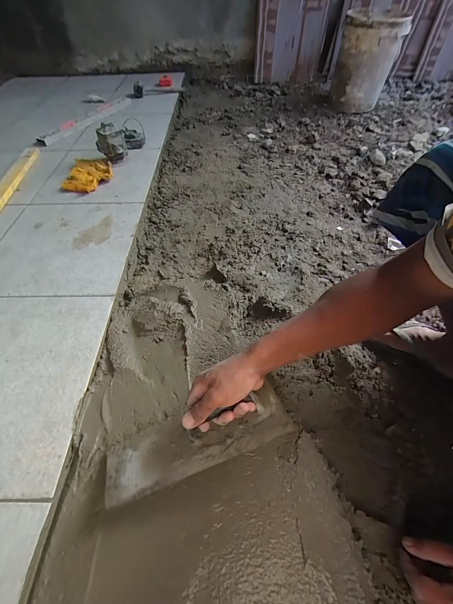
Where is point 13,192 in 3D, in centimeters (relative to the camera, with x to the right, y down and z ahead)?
(-77.0, -39.3, 92.7)

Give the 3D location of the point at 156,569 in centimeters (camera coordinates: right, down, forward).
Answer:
(-9.7, 37.0, 35.6)

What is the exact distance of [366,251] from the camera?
80.8 centimetres

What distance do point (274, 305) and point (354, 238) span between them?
1.427 feet

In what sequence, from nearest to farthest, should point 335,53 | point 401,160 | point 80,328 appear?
point 80,328 < point 401,160 < point 335,53

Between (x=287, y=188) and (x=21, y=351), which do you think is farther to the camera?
(x=287, y=188)

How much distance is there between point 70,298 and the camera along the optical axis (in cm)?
63.9

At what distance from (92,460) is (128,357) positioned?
0.623 feet

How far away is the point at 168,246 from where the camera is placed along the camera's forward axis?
821 mm

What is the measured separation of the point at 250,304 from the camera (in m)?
0.642

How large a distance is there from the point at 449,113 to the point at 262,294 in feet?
5.610

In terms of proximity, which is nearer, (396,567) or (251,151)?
(396,567)

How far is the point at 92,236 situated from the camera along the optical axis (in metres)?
0.776

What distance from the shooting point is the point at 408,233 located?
0.438m

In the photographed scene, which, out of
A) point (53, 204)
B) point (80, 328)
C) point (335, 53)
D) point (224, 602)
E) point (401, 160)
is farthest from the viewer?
point (335, 53)

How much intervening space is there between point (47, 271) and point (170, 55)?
202.1 centimetres

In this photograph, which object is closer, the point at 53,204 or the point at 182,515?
the point at 182,515

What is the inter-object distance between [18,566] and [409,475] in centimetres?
62.0

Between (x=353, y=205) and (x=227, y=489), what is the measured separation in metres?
0.956

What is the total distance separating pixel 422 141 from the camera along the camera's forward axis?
1.254 meters

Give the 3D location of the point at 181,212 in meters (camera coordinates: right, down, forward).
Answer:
(-0.164, -0.319, 0.931)

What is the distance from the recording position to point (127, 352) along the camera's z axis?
1.839 feet

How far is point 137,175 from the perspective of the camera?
1.045m
